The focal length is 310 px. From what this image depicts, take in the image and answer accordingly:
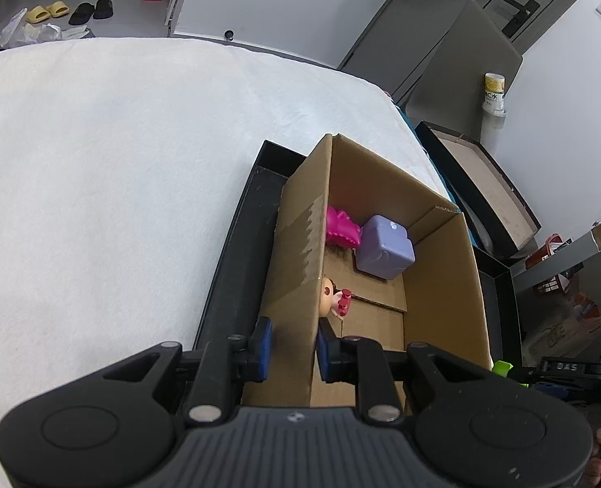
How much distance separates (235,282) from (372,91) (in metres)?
0.497

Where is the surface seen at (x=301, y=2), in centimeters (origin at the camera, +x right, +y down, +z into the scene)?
(0.9, -108.3, 105.4)

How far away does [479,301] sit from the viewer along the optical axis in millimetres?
206

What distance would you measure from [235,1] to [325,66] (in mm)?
622

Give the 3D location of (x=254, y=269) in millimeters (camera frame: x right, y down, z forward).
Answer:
(-36, 20, 238)

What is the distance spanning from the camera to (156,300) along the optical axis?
0.642 ft

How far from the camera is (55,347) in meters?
0.144

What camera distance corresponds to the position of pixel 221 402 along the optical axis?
62 millimetres

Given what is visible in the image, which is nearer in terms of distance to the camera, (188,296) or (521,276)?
(188,296)

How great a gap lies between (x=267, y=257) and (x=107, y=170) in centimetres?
16.3

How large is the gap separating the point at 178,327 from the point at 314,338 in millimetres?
114

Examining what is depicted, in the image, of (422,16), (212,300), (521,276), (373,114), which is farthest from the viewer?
(422,16)

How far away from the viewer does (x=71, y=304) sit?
0.163 meters

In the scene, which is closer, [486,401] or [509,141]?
[486,401]

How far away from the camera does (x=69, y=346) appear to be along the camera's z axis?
150 millimetres

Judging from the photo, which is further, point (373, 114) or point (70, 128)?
point (373, 114)

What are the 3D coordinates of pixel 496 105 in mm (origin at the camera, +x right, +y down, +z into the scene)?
(560, -399, 677)

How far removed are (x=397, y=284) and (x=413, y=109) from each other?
56.0 cm

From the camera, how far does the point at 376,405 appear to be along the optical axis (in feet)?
0.205

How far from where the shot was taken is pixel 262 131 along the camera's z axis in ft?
1.107

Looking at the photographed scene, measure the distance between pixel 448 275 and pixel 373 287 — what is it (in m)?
0.069

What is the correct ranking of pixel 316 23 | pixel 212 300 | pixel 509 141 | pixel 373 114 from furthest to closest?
pixel 316 23 → pixel 509 141 → pixel 373 114 → pixel 212 300

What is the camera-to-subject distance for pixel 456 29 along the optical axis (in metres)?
0.526
